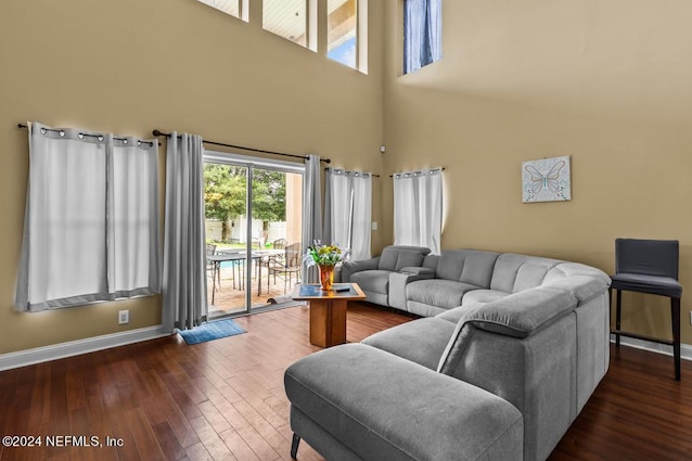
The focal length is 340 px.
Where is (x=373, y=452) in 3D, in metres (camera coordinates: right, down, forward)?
(0.10, 0.83, 1.26)

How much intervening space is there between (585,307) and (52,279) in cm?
432

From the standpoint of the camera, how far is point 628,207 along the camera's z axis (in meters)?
3.54

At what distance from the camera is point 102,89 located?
11.2ft

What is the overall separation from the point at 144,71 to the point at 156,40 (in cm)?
40

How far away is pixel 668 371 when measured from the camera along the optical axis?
2.90 m

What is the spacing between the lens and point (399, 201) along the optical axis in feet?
19.1

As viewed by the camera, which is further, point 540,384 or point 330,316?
point 330,316

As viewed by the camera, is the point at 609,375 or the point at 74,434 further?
the point at 609,375

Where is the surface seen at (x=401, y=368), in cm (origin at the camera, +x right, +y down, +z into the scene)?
(25, 63, 153)

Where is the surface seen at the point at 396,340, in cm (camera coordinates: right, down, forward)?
(32, 70, 215)

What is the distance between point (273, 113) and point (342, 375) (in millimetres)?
4082

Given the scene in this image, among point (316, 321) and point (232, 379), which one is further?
point (316, 321)

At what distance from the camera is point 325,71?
5.36 meters

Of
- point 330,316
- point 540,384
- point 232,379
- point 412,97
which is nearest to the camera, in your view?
point 540,384

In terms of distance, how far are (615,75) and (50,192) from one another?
19.0 feet

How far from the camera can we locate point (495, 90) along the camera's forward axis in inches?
182

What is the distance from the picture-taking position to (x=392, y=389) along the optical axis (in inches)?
54.0

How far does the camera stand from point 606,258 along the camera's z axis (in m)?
3.70

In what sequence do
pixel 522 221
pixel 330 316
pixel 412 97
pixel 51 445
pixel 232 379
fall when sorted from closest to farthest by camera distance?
pixel 51 445 < pixel 232 379 < pixel 330 316 < pixel 522 221 < pixel 412 97

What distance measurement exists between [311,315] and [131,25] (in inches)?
143

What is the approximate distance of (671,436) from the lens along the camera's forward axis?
2033 mm

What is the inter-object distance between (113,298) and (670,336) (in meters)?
5.59
